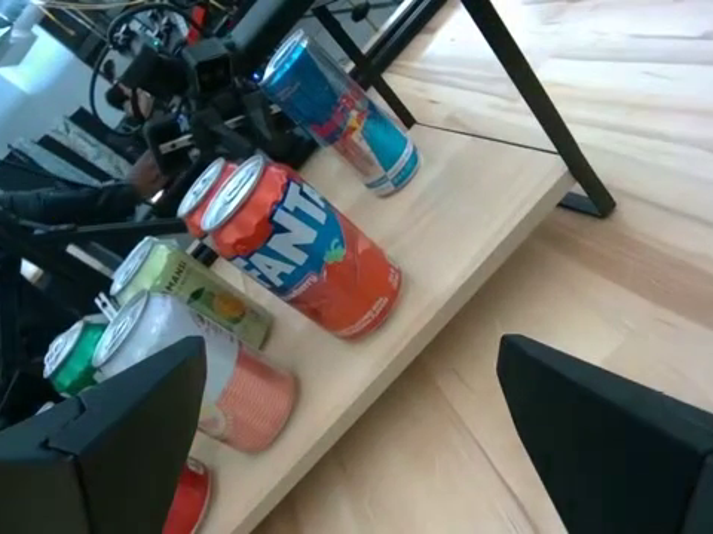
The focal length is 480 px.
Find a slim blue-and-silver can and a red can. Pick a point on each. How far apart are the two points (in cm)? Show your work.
Slim blue-and-silver can: at (308, 86), depth ≈ 34.1 cm
Red can: at (284, 236), depth ≈ 26.1 cm
Difference in the image plane ≈ 11.3 cm
Depth difference = 34.1 - 26.1 = 8.0 cm
Distance = √(difference in the image plane² + depth difference²) = √(11.3² + 8.0²) = 13.8 cm
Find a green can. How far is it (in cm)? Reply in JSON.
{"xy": [159, 267], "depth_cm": 36.3}
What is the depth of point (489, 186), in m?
0.309
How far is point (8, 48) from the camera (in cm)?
417.5
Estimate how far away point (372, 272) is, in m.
0.294
